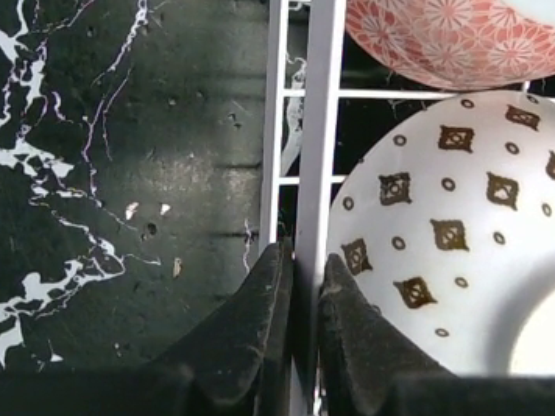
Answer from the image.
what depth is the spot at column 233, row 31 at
208 millimeters.
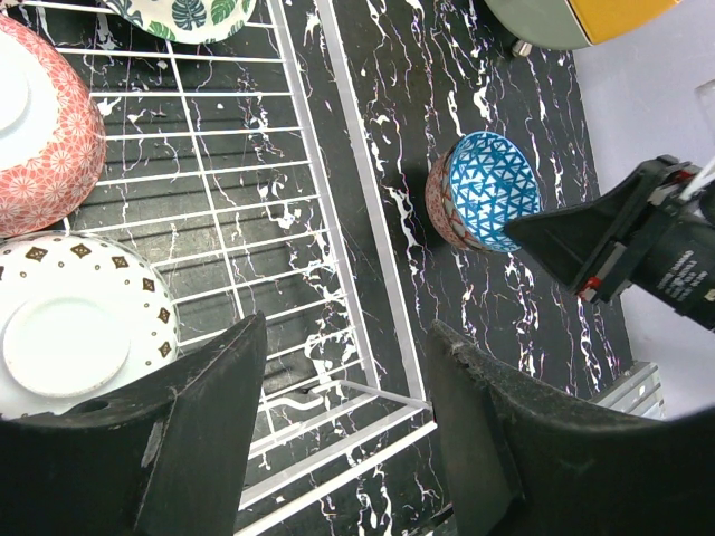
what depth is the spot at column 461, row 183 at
453 millimeters.
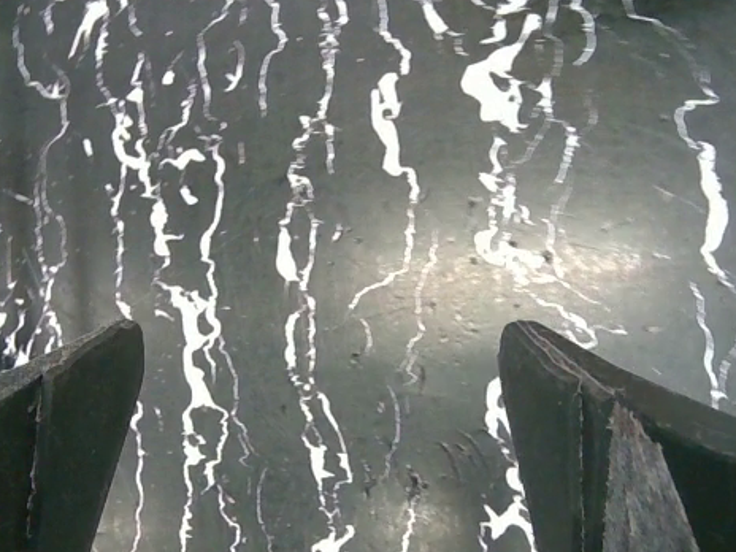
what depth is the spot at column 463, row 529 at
284 millimeters.
